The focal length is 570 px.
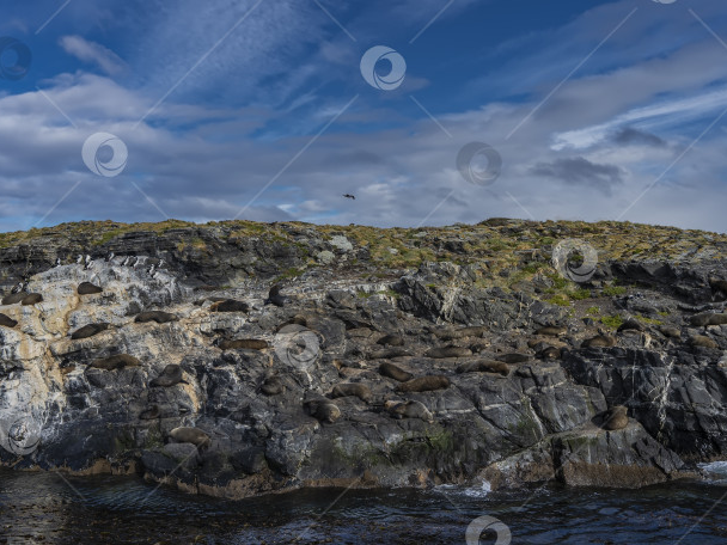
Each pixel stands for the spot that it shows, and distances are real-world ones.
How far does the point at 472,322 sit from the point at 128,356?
17.6m

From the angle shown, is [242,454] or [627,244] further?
[627,244]

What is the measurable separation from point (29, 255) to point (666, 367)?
40.0m

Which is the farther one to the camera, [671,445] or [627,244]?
[627,244]

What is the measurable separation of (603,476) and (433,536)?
8.33 m

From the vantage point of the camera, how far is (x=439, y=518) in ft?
55.2

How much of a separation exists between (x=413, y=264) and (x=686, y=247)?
764 inches

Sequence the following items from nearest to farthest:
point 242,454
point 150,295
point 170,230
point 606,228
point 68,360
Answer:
point 242,454
point 68,360
point 150,295
point 170,230
point 606,228

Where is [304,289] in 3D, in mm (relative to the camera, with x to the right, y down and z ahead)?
(-3477, 1022, 33351)

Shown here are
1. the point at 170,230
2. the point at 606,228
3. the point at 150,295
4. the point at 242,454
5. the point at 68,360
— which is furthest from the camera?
the point at 606,228

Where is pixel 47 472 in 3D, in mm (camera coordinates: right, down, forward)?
(-12063, 7642, 21666)

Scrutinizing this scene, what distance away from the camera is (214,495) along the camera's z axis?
63.5 ft

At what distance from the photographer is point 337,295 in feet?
105

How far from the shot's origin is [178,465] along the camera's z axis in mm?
20373

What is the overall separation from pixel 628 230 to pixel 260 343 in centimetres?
3954

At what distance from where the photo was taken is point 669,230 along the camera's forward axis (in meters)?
52.0

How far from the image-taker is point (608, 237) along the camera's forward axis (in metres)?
46.6

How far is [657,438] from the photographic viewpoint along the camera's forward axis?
22068mm

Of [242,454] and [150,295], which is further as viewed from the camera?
[150,295]

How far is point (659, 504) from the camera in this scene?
58.7 feet

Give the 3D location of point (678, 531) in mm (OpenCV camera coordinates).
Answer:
(8805, 7235, 15832)

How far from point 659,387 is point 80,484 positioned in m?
22.2

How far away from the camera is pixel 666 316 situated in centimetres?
3062
